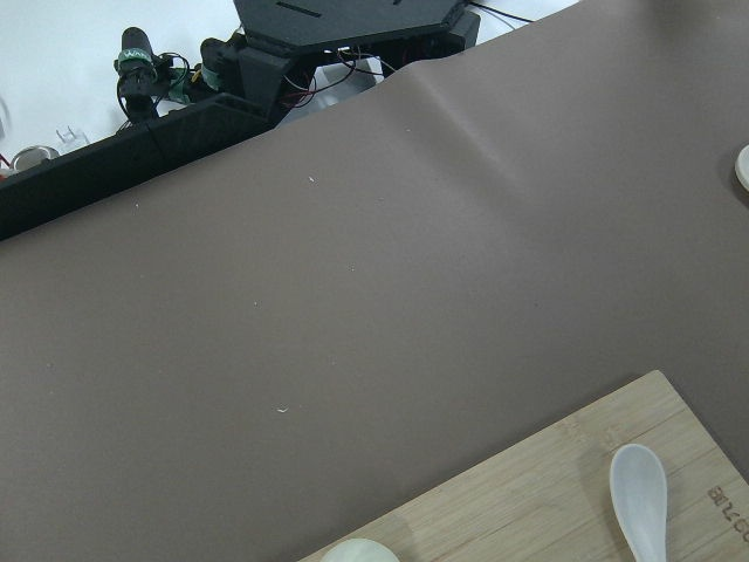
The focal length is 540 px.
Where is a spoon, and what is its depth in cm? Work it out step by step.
Position in the image: (641, 497)
Edge pixels: (612, 502), (667, 502)
Apparent span = 667 - 612 = 55 px
Actual span ≈ 3.6 cm
Depth = focal length × actual span / apparent span = 540 × 3.6 / 55 = 35.3 cm
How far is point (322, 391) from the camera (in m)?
0.417
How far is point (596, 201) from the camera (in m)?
0.498
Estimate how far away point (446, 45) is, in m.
0.608
